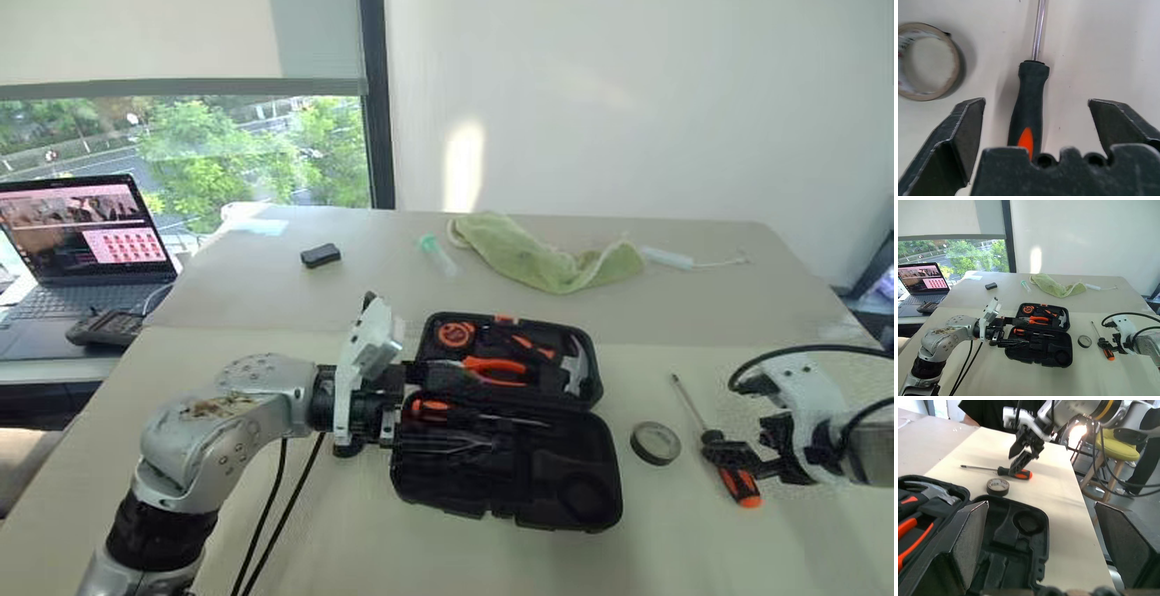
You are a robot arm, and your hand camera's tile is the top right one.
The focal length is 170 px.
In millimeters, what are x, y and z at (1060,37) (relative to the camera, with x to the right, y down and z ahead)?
(25, -48, 135)

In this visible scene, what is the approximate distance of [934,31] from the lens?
0.378 ft

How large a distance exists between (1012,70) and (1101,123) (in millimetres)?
78

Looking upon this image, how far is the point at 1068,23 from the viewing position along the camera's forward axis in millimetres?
135

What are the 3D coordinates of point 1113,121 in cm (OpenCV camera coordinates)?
(3.9, 1.1, 7.8)

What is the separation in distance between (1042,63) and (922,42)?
93mm

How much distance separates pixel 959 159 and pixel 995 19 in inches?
4.31

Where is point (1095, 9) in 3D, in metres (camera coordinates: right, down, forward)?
(0.054, -0.072, 0.137)

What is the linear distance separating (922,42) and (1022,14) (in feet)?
0.263

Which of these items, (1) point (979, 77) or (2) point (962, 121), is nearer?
(2) point (962, 121)

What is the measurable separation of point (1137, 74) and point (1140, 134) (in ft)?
0.329

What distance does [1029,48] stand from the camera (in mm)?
135

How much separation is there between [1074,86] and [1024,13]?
7.0 cm

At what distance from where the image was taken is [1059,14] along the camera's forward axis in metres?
0.134

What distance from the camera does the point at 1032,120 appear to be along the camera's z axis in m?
0.119

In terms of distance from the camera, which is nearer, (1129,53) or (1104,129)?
(1104,129)

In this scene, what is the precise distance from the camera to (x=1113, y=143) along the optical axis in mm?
77

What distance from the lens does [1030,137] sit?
0.116 m

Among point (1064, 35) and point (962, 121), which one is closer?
point (962, 121)

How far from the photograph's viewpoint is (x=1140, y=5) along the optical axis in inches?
5.54

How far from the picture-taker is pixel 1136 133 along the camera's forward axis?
6.4cm
